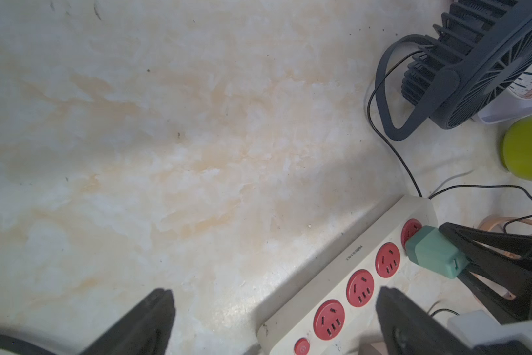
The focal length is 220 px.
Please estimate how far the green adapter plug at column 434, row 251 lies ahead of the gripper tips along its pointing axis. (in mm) 98 millimetres.
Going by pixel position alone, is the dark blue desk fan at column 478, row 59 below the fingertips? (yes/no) No.
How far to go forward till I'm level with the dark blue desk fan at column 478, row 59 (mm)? 139 millimetres.
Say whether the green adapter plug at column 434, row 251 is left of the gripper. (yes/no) No.
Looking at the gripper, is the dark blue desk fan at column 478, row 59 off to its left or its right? Right.
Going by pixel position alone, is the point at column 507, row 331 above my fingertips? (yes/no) No.
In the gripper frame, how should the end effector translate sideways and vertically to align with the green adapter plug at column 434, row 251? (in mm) 166 millimetres to the right, 80 millimetres down.
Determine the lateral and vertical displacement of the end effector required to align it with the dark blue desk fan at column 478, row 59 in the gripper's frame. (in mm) 176 millimetres to the right, 80 millimetres up.
